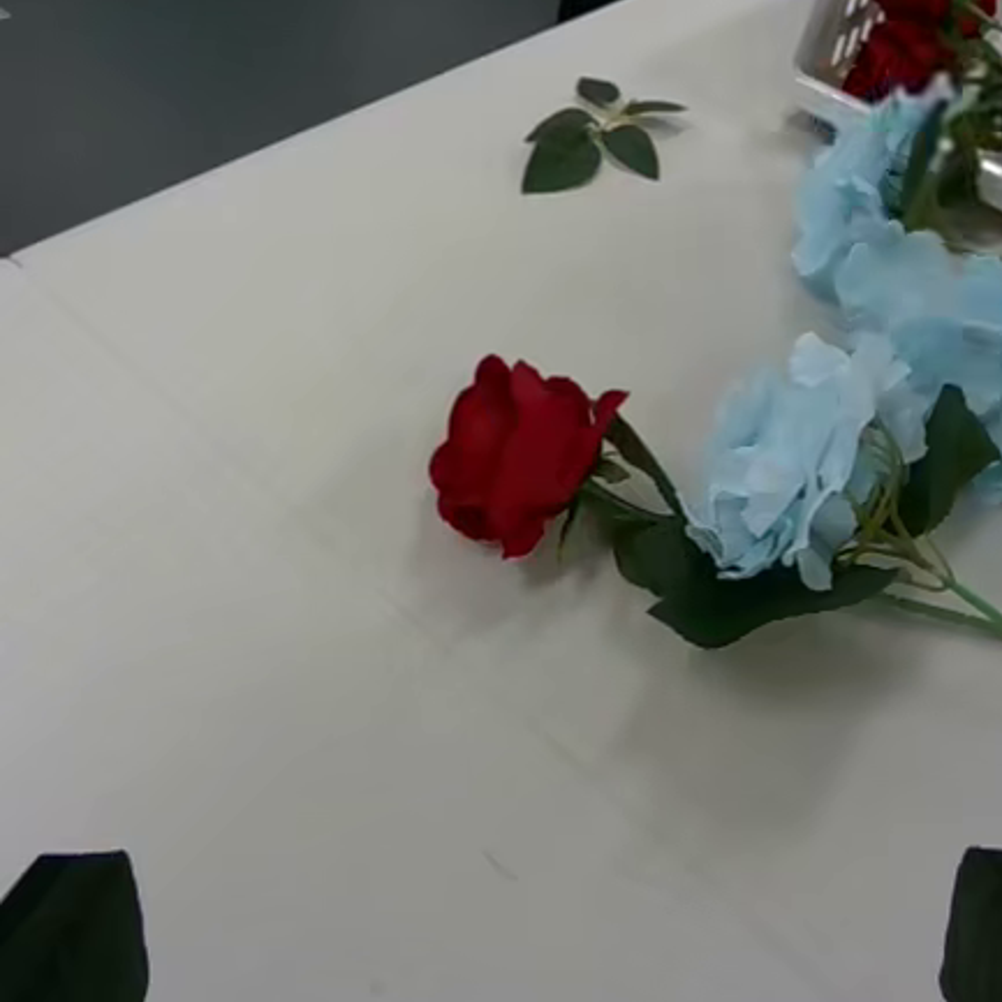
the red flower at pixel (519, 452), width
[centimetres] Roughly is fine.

6

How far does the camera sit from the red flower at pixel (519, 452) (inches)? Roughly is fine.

14

